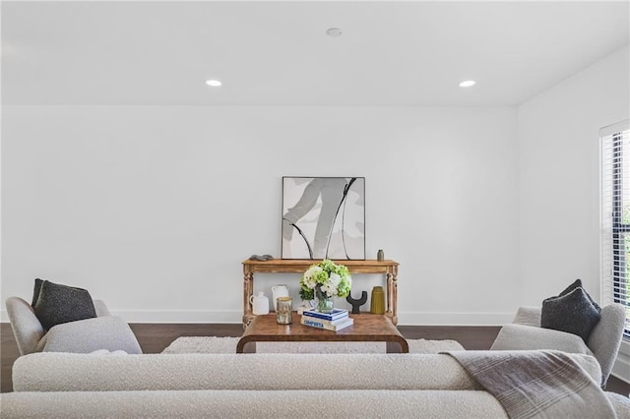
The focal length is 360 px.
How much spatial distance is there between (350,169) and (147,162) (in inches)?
96.8

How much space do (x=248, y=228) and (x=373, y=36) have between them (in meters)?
2.58

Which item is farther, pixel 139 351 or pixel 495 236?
pixel 495 236

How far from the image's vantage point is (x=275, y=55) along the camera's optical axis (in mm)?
3018

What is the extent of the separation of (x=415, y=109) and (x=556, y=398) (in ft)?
12.6

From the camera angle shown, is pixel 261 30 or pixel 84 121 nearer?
pixel 261 30

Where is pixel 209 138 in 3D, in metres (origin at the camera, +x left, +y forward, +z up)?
(1.28, 4.42, 0.87)

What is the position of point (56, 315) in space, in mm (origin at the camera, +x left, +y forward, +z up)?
(1432, 2020, -586)

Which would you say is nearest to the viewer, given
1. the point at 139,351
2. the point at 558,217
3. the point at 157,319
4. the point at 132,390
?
the point at 132,390

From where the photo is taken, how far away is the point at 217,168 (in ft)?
14.4

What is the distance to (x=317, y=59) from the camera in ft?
10.1

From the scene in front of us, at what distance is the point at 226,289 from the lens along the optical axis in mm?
4344

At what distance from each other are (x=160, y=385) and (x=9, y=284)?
4560mm

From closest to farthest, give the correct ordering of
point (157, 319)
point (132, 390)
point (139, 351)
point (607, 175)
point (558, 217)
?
point (132, 390)
point (139, 351)
point (607, 175)
point (558, 217)
point (157, 319)

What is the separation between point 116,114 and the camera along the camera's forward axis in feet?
14.4

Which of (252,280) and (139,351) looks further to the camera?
(252,280)

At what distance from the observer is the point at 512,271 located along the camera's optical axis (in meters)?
4.34

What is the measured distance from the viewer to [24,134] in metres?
4.40

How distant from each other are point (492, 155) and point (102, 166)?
4.69m

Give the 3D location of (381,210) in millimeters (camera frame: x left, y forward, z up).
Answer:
(-798, 4379, -18)

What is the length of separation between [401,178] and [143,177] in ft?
10.2

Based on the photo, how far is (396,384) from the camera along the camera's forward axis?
110 cm

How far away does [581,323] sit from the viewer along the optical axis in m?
2.07
